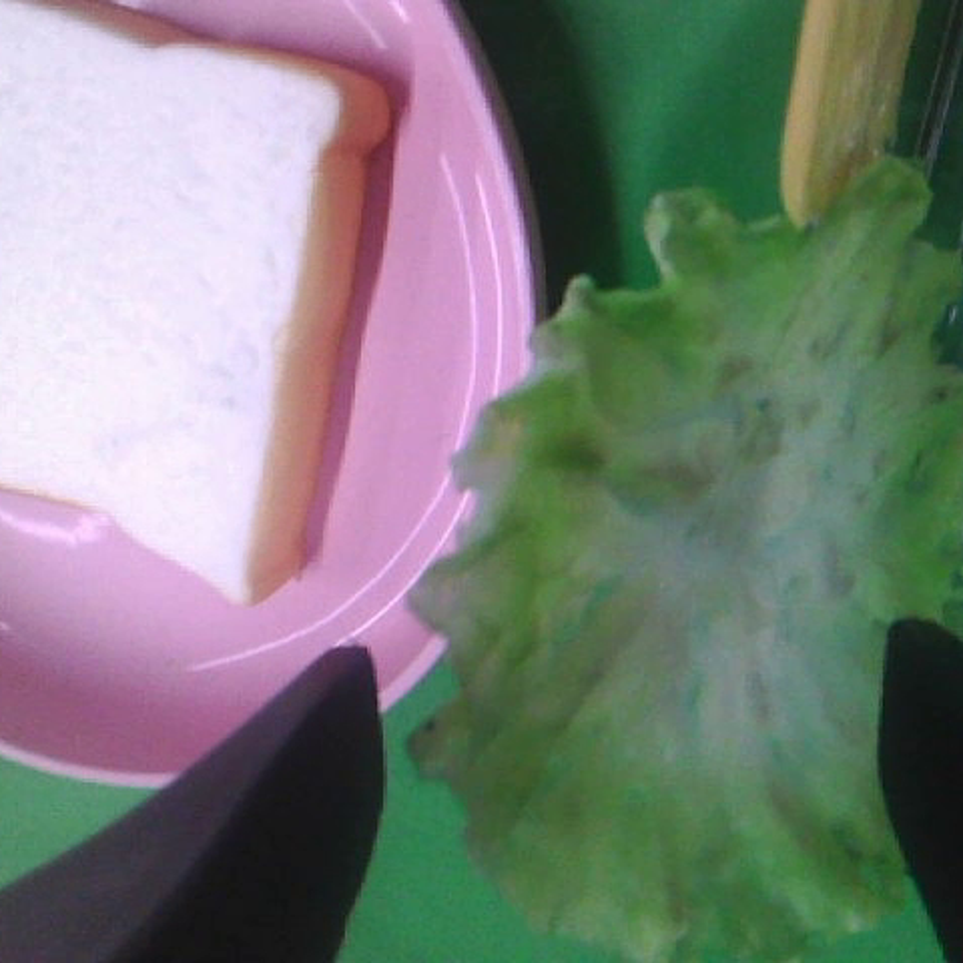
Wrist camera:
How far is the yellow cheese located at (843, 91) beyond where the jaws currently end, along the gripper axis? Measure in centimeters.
2.8 cm
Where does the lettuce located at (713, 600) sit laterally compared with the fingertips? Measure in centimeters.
1.5 cm right
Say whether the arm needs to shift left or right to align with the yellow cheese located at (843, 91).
Right
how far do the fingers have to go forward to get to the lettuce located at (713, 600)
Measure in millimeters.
24 mm
